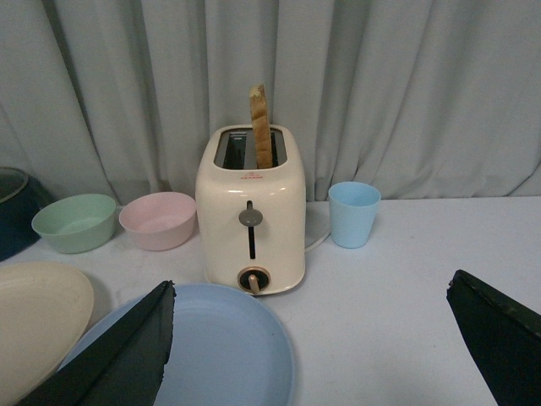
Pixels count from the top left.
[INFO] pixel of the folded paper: no folded paper visible
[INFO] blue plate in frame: yes
